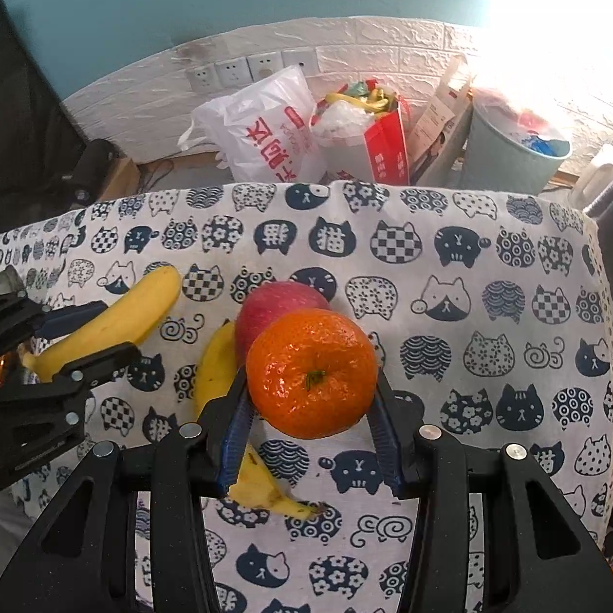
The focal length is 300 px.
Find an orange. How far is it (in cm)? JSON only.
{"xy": [313, 364], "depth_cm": 8.8}
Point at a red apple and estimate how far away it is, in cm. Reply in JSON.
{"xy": [269, 300], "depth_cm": 17.8}
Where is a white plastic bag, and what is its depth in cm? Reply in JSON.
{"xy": [259, 127], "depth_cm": 57.2}
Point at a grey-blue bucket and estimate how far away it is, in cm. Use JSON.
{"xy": [497, 164], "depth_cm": 47.9}
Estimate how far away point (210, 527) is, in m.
0.171
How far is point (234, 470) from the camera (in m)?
0.075
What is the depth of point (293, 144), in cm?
62.6
